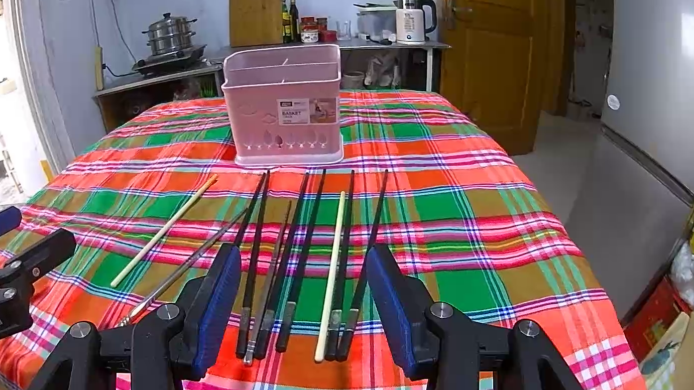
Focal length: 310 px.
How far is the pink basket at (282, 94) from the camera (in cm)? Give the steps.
True span ≈ 13.8 cm
Edges: (227, 108), (339, 103)
Apparent span = √((339 − 227)² + (108 − 103)²) = 112 px
Distance = focal length × true span / apparent span = 310 × 13.8 / 112 = 38.2 cm
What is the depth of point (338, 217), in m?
0.292
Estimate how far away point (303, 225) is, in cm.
29.1
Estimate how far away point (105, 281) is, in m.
0.232
